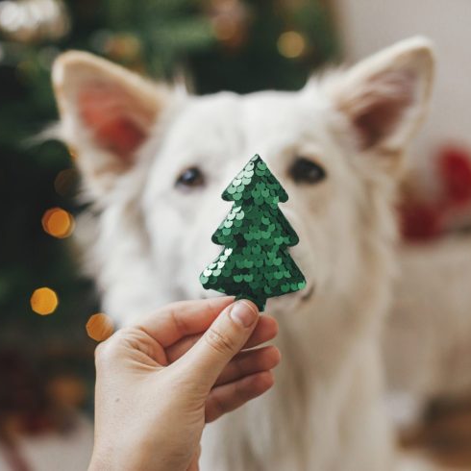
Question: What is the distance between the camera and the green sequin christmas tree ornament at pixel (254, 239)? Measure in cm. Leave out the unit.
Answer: 51.4

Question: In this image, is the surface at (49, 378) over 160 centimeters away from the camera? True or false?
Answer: false

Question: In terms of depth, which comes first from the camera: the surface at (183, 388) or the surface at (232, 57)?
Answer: surface at (183, 388)

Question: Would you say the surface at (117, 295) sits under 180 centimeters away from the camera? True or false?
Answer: true

